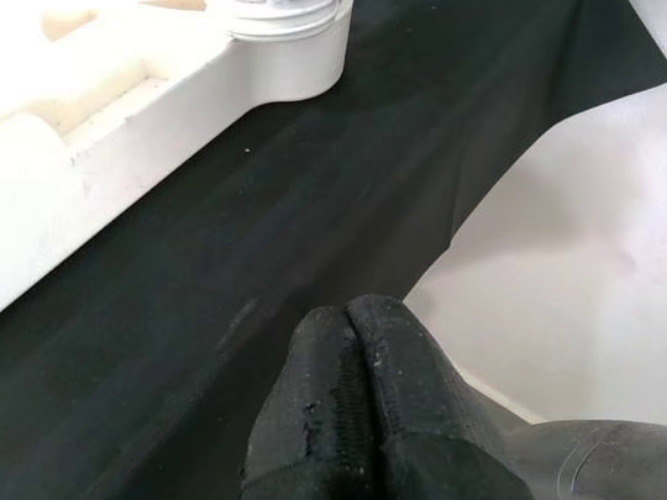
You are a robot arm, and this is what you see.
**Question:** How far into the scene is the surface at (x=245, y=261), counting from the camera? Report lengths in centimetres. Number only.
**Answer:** 19.9

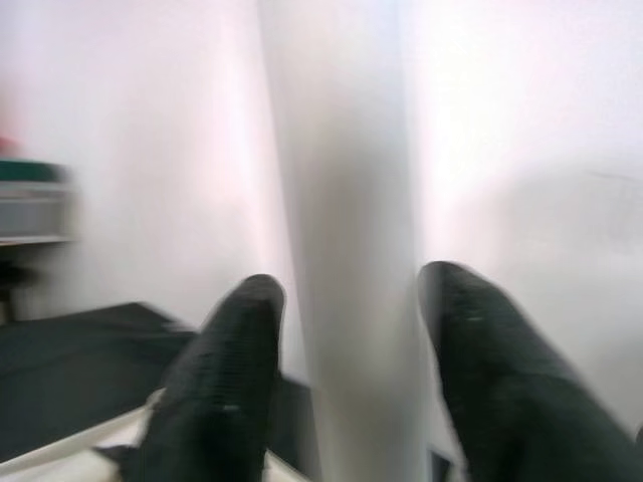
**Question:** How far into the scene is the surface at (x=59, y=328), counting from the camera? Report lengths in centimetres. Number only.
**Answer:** 83.8

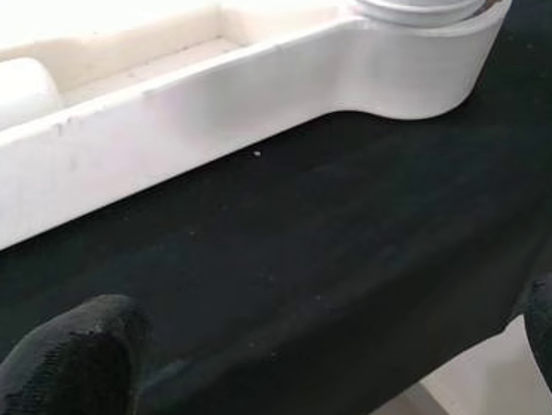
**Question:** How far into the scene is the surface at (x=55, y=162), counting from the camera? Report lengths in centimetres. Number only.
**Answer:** 17.5

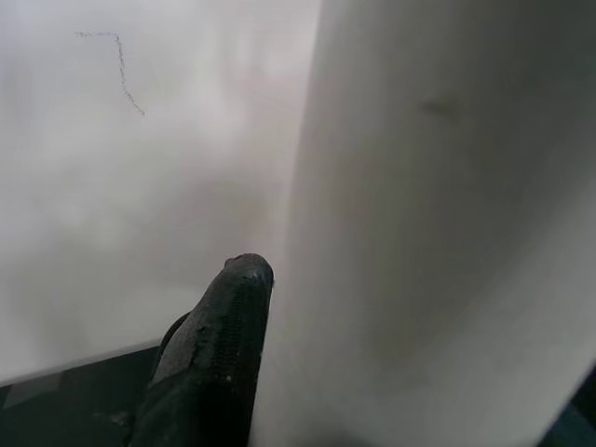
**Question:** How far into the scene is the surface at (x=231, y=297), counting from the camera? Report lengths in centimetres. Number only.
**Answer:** 7.7

